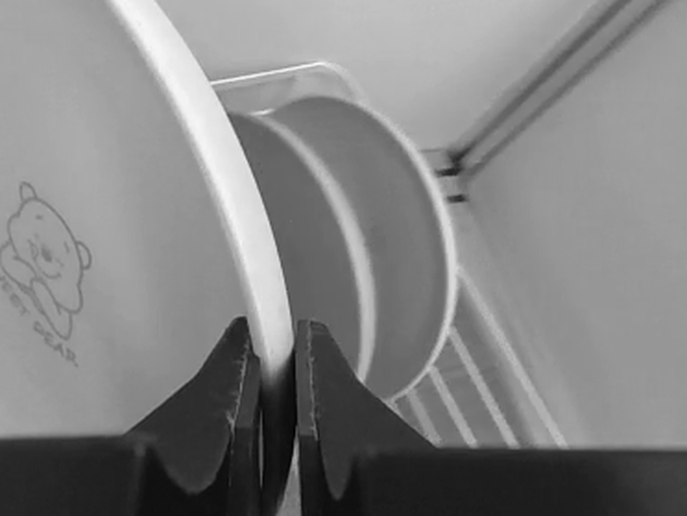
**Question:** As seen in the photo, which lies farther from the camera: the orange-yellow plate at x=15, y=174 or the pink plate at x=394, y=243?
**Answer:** The pink plate.

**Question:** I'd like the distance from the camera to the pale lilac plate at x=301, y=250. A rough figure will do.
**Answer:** ~38 cm.

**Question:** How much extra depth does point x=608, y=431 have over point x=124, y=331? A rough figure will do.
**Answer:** ~48 cm.

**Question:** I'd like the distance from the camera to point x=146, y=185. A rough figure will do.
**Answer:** ~15 cm.

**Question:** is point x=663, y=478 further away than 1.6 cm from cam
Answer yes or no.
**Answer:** Yes.

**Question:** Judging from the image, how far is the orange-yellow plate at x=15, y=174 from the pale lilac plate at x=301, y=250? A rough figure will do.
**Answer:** ~21 cm.

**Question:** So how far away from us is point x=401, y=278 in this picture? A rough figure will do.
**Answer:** ~43 cm.

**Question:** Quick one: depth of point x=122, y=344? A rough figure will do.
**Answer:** ~18 cm.

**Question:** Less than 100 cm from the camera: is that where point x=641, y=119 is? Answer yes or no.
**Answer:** Yes.

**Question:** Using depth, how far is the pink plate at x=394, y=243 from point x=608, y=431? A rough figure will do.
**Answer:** ~35 cm.

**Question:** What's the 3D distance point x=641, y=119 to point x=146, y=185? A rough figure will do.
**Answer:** ~53 cm.

